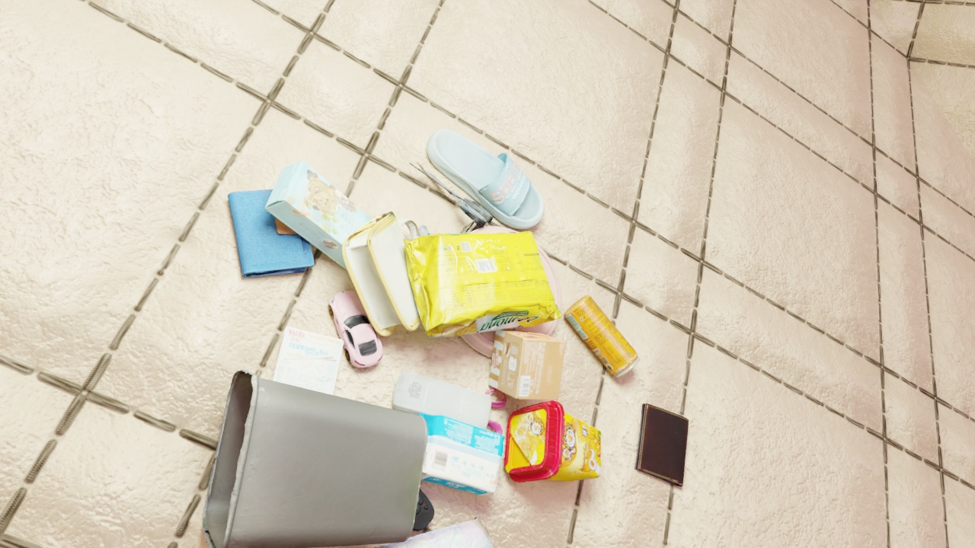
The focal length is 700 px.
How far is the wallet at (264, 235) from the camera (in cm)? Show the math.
Edge pixels: (264, 189), (279, 275)
Physical size across the line of sight ~ 12.8 cm
Apparent size = sqrt((279 - 264)**2 + (275 - 189)**2) = 87 px
Depth = focal length * physical size / apparent size = 700 * 12.8 / 87 = 103.0 cm
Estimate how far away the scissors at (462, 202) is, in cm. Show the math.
Edge pixels: (414, 163), (482, 226)
Physical size across the line of sight ~ 15.9 cm
Apparent size = sqrt((482 - 414)**2 + (226 - 163)**2) = 93 px
Depth = focal length * physical size / apparent size = 700 * 15.9 / 93 = 119.7 cm
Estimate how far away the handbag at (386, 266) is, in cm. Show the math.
Edge pixels: (369, 222), (390, 335)
Physical size across the line of sight ~ 17.5 cm
Apparent size = sqrt((390 - 369)**2 + (335 - 222)**2) = 115 px
Depth = focal length * physical size / apparent size = 700 * 17.5 / 115 = 106.5 cm
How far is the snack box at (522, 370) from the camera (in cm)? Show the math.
Edge pixels: (490, 365), (562, 365)
Physical size across the line of sight ~ 11.3 cm
Apparent size = 562 - 490 = 72 px
Depth = focal length * physical size / apparent size = 700 * 11.3 / 72 = 109.9 cm
